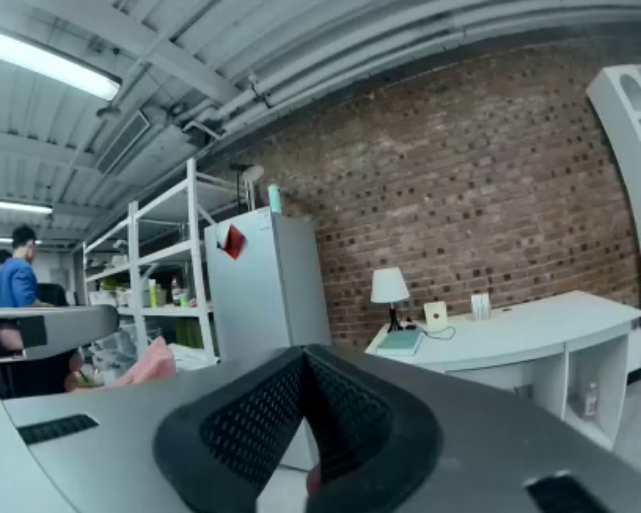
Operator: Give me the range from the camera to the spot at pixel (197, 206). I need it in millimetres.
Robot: It's 1284 millimetres away.
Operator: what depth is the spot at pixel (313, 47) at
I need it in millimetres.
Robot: Its depth is about 1370 millimetres.
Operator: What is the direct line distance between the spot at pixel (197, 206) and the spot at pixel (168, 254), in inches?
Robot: 16.2 inches
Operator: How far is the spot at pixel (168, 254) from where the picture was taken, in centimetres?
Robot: The spot at pixel (168, 254) sits about 139.8 centimetres away.
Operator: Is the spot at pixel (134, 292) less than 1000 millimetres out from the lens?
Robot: no
